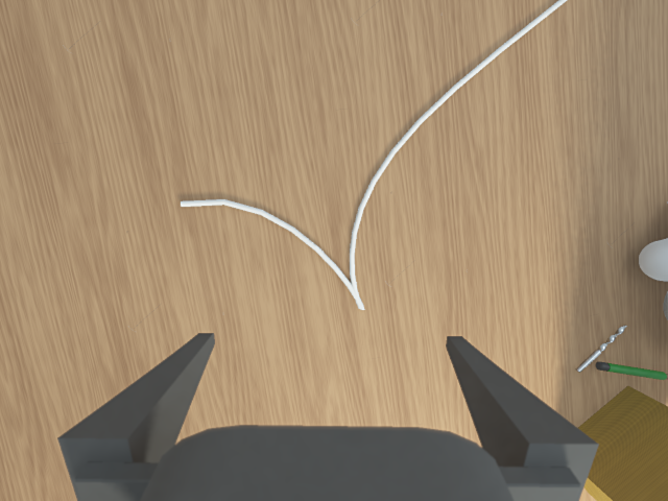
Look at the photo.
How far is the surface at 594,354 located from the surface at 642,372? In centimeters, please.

5.2

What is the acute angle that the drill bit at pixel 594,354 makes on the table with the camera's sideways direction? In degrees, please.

42

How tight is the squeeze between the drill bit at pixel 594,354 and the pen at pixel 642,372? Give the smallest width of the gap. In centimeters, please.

0.5

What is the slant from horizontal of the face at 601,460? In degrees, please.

90

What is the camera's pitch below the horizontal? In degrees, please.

80

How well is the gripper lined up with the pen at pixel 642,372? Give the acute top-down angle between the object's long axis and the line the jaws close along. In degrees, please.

11

